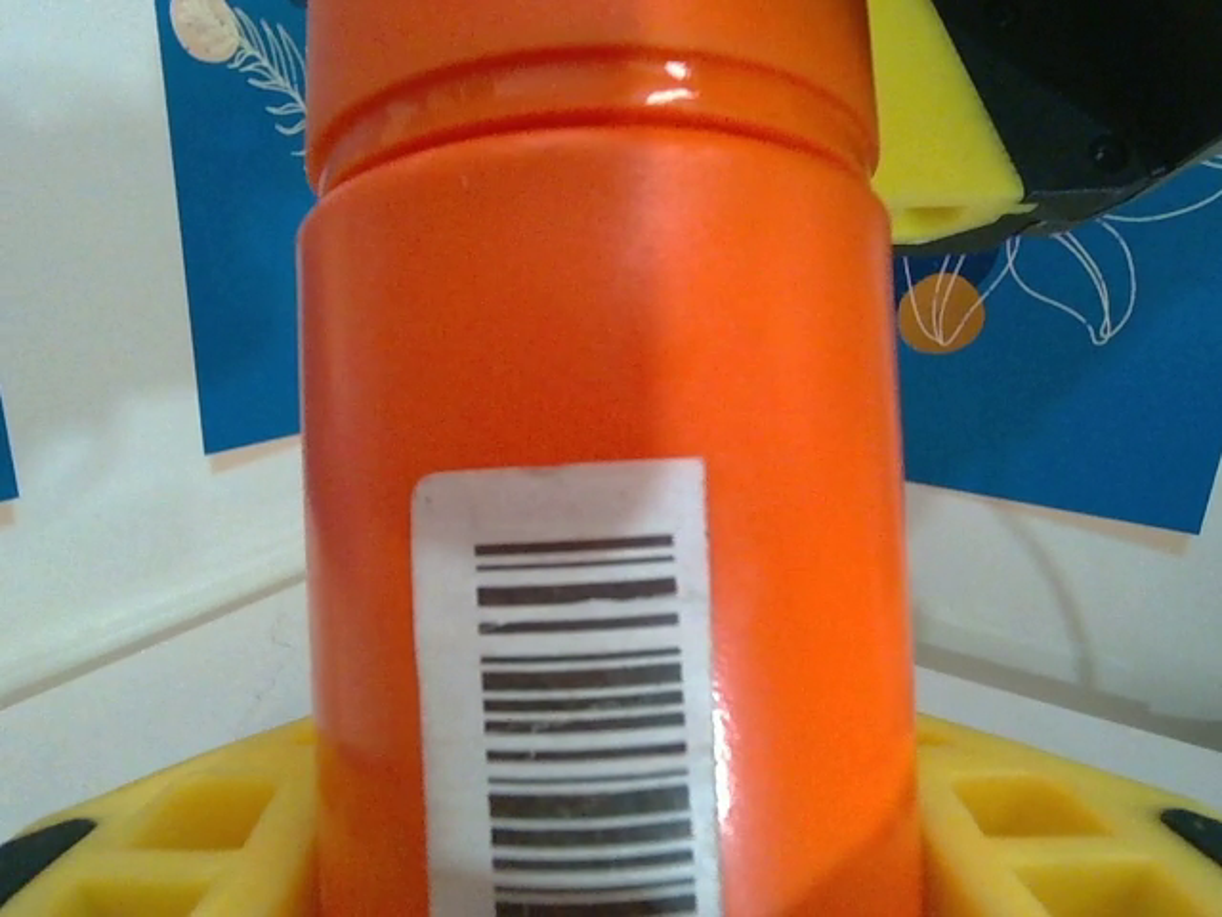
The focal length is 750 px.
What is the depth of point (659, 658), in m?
0.051
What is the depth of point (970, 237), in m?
0.123
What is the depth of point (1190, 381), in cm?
49.7
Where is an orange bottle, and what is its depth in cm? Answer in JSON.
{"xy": [592, 383], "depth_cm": 5.1}
